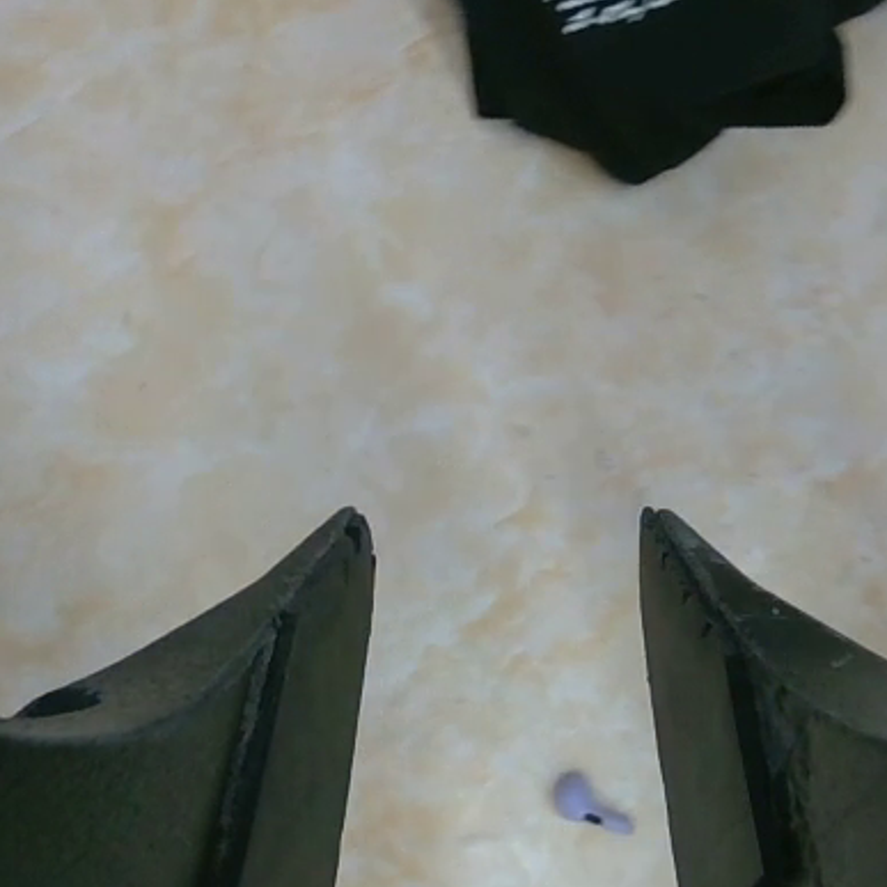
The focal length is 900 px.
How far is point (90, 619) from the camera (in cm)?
35.7
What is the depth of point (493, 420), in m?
0.391
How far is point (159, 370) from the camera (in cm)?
38.3
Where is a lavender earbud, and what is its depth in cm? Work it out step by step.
Pixel: (574, 801)
Endpoints: (557, 782), (611, 831)
Apparent span = sqrt((611 - 557)^2 + (831 - 782)^2) = 73 px
Physical span: about 2.9 cm
Distance = focal length * physical span / apparent span = 900 * 2.9 / 73 = 35.8 cm
